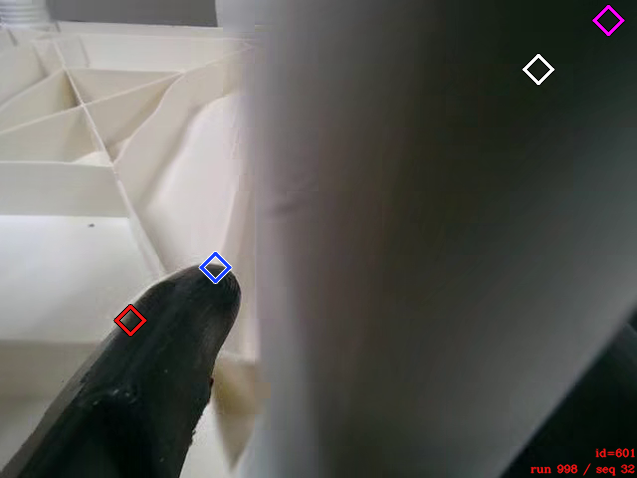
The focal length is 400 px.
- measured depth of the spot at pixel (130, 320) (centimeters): 7
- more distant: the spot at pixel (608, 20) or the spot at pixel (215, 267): spot at pixel (608, 20)
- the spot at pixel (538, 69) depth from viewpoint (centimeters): 12
